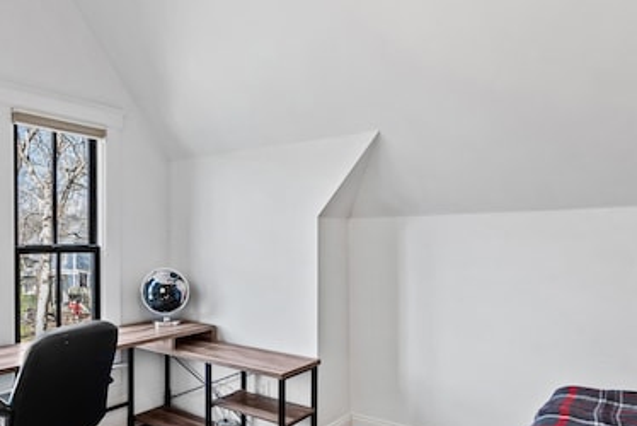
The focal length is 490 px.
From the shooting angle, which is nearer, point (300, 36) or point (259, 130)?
point (300, 36)

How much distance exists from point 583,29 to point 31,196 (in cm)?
300

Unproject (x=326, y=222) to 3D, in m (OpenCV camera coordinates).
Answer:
(0.04, 0.07, 3.06)

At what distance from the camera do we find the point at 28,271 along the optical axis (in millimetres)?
2886

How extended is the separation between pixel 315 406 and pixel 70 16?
286 cm

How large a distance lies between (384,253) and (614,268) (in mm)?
1223

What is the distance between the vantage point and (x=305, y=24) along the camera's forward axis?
2.55 metres

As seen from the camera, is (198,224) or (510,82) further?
(198,224)

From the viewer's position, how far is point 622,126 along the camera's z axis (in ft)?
7.49

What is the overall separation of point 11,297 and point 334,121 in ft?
7.04

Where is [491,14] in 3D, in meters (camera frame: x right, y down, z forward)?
(0.70, -0.80, 2.18)

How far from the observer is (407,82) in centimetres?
254

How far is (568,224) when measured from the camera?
2.65 metres

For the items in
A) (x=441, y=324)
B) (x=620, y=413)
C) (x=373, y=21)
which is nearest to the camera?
(x=620, y=413)

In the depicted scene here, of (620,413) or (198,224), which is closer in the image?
(620,413)

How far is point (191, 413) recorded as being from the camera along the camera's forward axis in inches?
134

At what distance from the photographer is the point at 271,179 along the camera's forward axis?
3.22 metres

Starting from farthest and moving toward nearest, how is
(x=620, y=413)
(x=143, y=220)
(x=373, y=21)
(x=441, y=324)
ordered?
(x=143, y=220), (x=441, y=324), (x=373, y=21), (x=620, y=413)

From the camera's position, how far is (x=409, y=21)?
233 centimetres

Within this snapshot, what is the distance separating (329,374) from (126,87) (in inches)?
94.0

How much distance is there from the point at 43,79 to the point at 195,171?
3.66 ft

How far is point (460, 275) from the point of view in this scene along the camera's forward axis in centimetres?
292

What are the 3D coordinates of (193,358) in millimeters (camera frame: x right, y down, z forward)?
(-788, 915, 2931)
